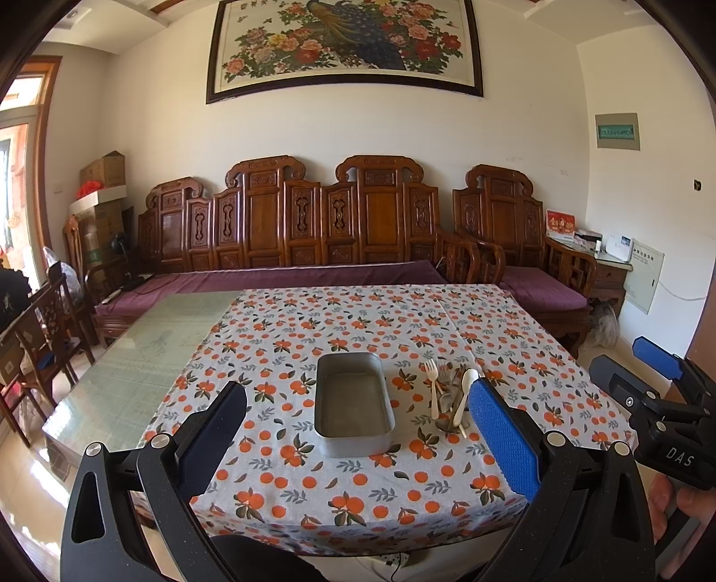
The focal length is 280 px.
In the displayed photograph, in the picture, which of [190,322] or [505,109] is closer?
[190,322]

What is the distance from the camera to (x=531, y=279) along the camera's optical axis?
4.382 ft

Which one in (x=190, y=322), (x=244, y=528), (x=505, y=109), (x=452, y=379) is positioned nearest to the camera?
(x=244, y=528)

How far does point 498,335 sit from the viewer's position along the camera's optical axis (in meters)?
0.688

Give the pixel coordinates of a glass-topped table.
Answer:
(147, 354)

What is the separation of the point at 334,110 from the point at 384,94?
32.7 centimetres

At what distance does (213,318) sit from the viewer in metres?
0.790

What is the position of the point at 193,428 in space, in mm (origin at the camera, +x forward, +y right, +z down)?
(76, -56, 43)

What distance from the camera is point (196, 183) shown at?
1468 mm

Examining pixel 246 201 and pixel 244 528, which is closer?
pixel 244 528

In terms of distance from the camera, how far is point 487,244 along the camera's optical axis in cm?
114.4

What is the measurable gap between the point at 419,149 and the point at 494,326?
49.55 inches

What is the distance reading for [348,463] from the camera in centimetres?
37.1

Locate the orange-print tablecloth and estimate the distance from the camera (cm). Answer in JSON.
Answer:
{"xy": [358, 331], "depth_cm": 72.4}

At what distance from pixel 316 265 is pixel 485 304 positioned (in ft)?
3.412

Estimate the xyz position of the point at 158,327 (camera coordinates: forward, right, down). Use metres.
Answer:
(0.725, -0.651, 0.074)

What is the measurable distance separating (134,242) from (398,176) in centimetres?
197.8

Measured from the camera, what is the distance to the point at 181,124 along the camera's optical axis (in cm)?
130.7

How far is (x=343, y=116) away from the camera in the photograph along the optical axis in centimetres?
138.2

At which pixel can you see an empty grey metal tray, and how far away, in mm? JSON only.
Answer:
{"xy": [352, 405], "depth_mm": 483}
